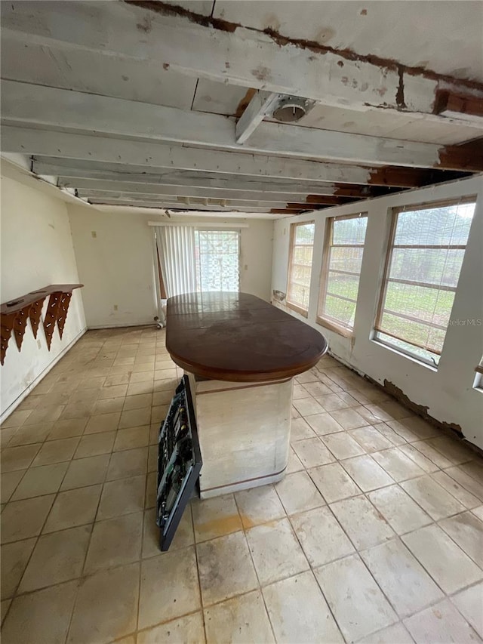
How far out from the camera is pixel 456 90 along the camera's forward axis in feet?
3.50

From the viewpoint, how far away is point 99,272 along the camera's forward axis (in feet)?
15.0

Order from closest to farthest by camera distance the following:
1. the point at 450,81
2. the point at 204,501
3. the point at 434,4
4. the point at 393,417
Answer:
the point at 434,4, the point at 450,81, the point at 204,501, the point at 393,417

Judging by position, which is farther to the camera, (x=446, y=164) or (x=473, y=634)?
(x=446, y=164)

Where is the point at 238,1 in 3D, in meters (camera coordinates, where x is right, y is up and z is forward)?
(-0.01, 0.91, 0.71)

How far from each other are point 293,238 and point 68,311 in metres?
4.02

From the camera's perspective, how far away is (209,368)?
1.07 meters

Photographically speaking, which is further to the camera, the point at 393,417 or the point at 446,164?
the point at 393,417

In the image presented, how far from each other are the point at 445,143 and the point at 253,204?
2202 mm

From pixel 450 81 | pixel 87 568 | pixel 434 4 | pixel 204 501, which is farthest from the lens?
pixel 204 501

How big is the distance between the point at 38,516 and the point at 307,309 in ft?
12.7

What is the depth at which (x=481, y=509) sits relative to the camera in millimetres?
1566

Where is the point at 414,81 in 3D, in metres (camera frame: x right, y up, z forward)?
(0.71, 0.98, 1.02)

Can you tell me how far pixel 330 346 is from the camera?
3.73 meters

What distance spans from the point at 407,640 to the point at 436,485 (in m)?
0.97

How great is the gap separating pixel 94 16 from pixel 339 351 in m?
3.60

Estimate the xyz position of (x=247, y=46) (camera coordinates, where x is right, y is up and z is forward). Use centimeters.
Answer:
(2, 90, 81)

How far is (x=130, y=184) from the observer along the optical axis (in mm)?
2549

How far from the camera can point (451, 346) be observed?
212 cm

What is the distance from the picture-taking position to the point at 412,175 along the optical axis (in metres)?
2.22

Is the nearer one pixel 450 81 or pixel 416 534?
pixel 450 81

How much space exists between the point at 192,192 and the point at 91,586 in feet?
9.84

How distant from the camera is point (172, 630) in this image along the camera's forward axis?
1058 mm
